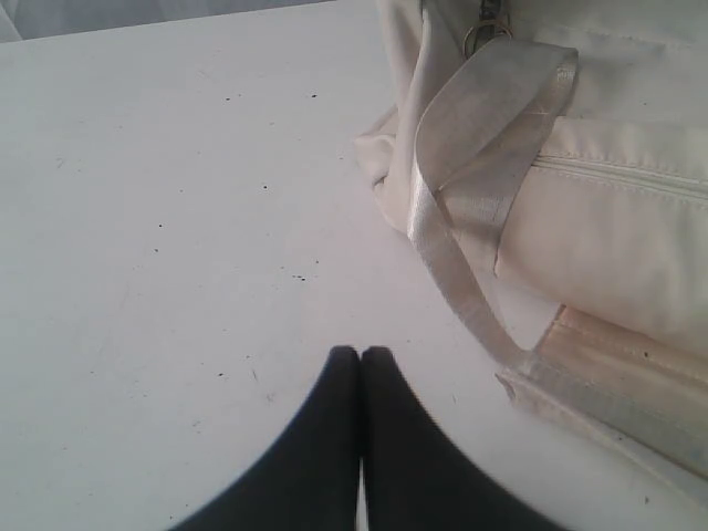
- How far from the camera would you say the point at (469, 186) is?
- ~27.3 cm
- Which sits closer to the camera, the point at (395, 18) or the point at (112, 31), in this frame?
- The point at (395, 18)
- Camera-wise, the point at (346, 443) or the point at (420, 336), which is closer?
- The point at (346, 443)
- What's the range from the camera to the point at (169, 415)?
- ~26.6 cm
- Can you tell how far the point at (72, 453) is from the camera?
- ~25.7 cm
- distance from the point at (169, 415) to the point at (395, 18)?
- ~23.6 cm
